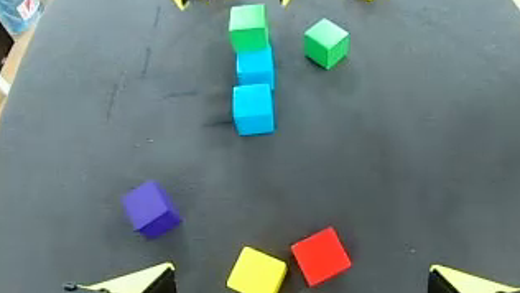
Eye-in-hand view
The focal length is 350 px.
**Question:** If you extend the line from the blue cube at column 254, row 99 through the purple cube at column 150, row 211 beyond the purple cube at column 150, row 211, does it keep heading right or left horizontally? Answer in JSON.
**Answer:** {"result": "left"}

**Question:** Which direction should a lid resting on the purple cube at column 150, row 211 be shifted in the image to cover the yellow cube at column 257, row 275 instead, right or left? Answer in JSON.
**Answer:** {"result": "right"}

